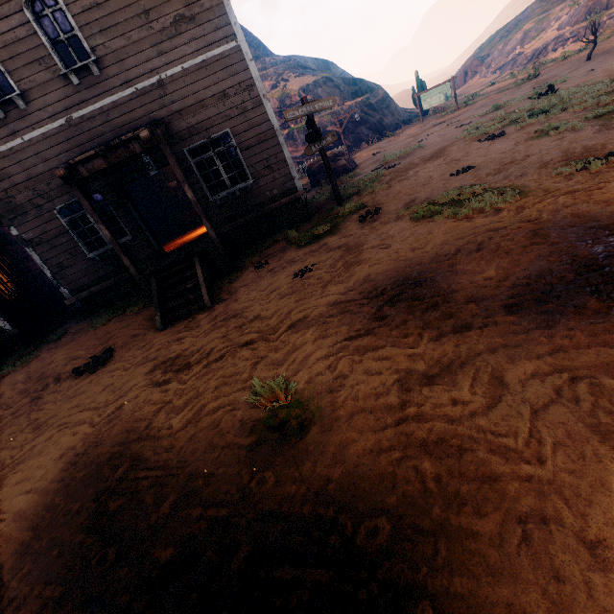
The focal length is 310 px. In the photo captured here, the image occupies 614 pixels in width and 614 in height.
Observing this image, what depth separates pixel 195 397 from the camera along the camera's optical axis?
3967 mm

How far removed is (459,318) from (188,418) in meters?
3.29

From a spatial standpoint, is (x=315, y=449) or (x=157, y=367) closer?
(x=315, y=449)

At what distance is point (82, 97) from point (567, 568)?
37.7 feet

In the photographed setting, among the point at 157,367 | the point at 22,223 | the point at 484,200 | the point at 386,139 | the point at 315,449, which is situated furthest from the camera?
the point at 386,139

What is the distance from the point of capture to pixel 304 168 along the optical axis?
23.0 metres

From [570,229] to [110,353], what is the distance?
8.31 meters

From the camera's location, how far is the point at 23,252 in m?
14.1

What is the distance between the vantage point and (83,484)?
335 centimetres

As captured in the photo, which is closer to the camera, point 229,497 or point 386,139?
point 229,497

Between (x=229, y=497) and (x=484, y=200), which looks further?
(x=484, y=200)

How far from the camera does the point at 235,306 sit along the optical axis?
20.3ft

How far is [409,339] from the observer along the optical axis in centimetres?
327

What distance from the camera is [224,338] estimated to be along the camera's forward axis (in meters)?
5.12

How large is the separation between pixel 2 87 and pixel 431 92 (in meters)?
25.6

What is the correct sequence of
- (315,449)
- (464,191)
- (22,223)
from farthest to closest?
(22,223) > (464,191) > (315,449)

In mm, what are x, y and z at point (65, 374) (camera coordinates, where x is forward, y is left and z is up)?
(6527, 5130, -1438)

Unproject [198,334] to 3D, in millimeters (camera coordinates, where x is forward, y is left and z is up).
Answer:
(5719, 2028, -509)

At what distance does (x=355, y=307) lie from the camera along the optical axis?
4.29m

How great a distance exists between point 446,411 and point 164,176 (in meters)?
16.1

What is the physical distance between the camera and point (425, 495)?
77.0 inches

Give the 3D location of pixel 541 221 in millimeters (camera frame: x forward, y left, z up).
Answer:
(4398, -3361, 1230)

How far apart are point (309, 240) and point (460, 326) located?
564cm
